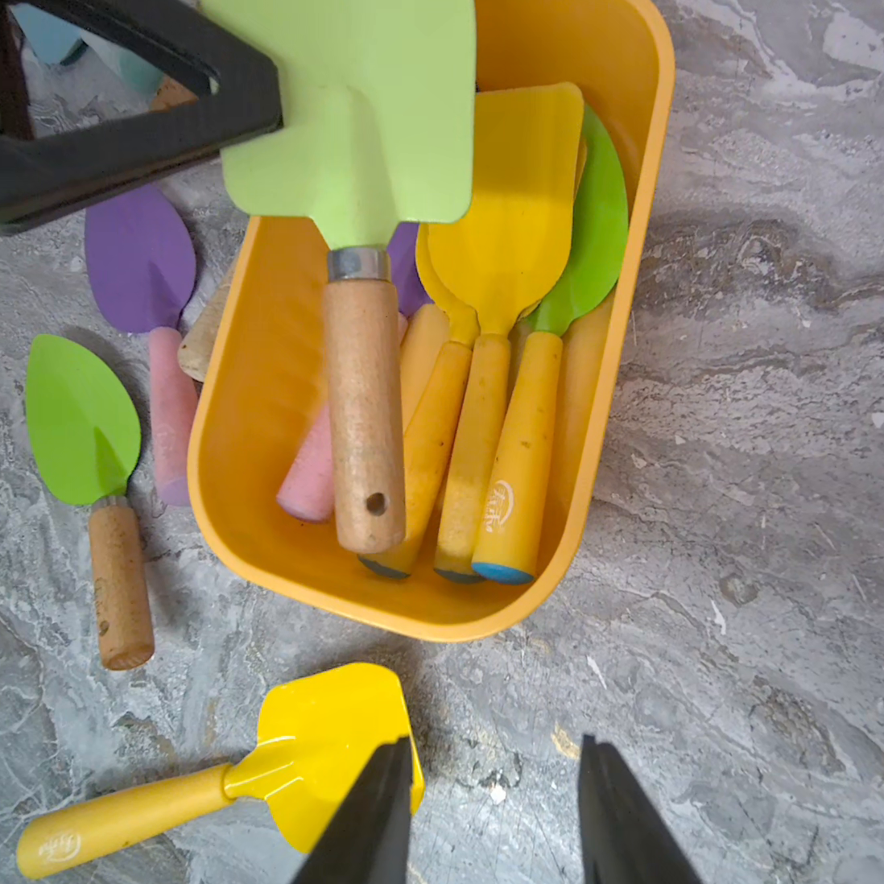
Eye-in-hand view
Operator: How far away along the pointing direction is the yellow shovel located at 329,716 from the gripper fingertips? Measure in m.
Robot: 0.111 m.
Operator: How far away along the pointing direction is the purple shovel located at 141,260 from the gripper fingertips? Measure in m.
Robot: 0.274 m.
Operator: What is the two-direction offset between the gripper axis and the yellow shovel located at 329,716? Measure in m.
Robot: Left: 0.080 m and down: 0.120 m.
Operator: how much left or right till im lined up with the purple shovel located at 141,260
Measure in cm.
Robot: Left: 21.6 cm.
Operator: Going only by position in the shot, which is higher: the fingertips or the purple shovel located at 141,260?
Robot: The purple shovel located at 141,260.
